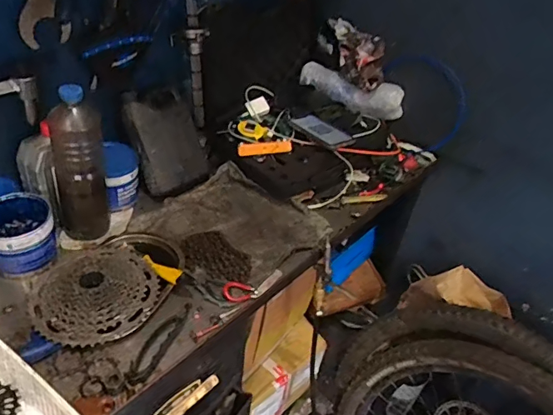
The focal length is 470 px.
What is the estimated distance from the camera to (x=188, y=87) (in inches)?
37.40

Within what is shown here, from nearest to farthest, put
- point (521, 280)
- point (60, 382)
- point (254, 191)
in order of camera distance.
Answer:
point (60, 382) < point (254, 191) < point (521, 280)

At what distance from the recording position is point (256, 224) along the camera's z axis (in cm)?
88.0

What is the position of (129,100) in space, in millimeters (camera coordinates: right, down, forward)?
(-263, -191, 837)

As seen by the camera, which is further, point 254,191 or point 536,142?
point 254,191

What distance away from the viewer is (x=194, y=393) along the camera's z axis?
2.342 feet

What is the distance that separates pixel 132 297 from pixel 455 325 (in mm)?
755

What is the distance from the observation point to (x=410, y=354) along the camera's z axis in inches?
42.58

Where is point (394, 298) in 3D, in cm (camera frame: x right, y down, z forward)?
(34.1, 26.4, 135.5)

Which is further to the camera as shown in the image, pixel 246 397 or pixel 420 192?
pixel 420 192

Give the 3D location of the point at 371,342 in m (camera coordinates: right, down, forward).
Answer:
(0.246, 0.353, 1.221)

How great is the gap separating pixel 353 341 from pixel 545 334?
1.503 ft

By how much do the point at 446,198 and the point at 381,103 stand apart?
275 mm

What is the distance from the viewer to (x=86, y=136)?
69.4cm

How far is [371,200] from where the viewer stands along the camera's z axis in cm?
96.3

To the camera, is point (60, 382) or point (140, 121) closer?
point (60, 382)

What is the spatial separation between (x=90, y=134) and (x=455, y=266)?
36.05 inches

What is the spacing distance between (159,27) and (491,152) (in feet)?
2.189

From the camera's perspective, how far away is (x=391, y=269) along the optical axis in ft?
4.342

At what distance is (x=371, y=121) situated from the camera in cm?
104.0

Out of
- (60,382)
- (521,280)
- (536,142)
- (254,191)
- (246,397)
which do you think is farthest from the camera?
(521,280)

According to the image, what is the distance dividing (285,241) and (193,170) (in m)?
0.242

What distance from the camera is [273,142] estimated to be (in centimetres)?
97.8
